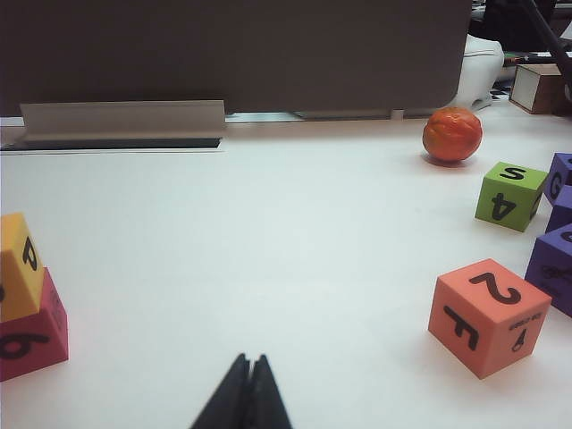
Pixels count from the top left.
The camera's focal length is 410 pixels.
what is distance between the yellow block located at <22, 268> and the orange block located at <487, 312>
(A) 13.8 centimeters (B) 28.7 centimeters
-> B
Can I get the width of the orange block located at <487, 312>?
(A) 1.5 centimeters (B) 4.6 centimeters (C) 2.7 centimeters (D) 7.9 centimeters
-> D
